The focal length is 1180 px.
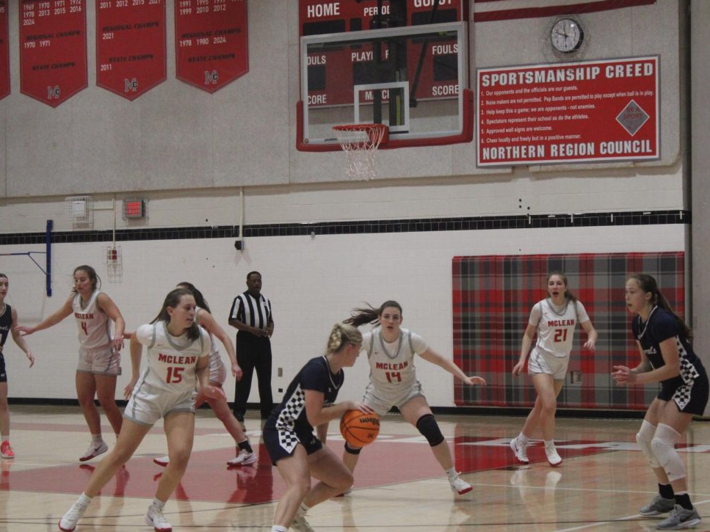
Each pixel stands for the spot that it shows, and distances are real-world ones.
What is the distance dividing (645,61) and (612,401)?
14.5 feet

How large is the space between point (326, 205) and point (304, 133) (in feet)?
3.60

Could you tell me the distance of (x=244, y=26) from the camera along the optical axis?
17438 millimetres

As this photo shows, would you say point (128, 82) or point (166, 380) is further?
point (128, 82)

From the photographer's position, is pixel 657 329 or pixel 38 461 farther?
pixel 38 461

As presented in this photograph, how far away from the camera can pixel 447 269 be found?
1638 cm

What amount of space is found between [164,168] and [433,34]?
485cm

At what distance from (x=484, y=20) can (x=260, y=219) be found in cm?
439

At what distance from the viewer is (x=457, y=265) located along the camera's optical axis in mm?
16239

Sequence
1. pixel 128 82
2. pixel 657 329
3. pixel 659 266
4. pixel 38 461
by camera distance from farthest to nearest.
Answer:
1. pixel 128 82
2. pixel 659 266
3. pixel 38 461
4. pixel 657 329

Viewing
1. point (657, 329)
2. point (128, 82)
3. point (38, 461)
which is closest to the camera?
point (657, 329)

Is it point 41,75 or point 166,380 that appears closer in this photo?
point 166,380

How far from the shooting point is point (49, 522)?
7970 millimetres

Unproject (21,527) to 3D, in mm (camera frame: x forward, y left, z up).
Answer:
(7761, 2209, -1737)

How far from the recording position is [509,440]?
13.2m

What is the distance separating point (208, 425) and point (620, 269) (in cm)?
577

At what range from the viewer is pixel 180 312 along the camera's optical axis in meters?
7.50

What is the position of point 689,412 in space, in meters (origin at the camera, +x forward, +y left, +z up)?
(7.62, -2.16, -0.94)

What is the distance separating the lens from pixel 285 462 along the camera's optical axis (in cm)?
697

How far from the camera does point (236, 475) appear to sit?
10.5 m

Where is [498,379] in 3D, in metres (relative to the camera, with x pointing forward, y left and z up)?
(16.00, -1.94, -1.54)

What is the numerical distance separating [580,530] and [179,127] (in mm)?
11819

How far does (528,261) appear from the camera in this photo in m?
15.9
